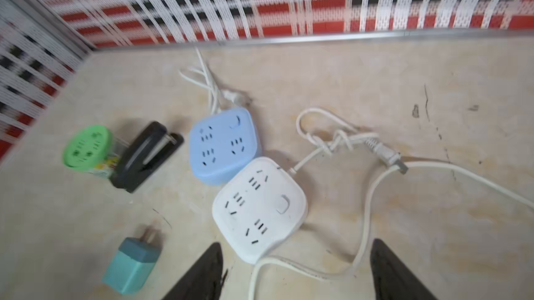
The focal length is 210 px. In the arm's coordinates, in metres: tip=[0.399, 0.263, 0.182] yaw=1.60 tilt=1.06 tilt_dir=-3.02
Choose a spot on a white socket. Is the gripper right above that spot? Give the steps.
White socket: pixel (260, 210)
Going straight down, the gripper lands at: (317, 272)
Error right in the picture ≈ -0.060 m
Error up in the picture ≈ 0.059 m
Picture right, in the arm's axes = (cos(yaw), sin(yaw)) = (cos(1.60), sin(1.60)) = (-0.029, 1.000)
Picture up, in the arm's axes = (-sin(yaw), cos(yaw)) = (-1.000, -0.029)
Move = error right · picture right + error up · picture up = -0.060 · (-0.029, 1.000) + 0.059 · (-1.000, -0.029) = (-0.057, -0.062) m
New position = tip + move = (0.399, 0.263) + (-0.057, -0.062) = (0.342, 0.201) m
Distance to move = √((-0.057)² + (-0.062)²) = 0.084 m
Lined up (within 0.02 m)? 0.084 ≥ 0.02, so no
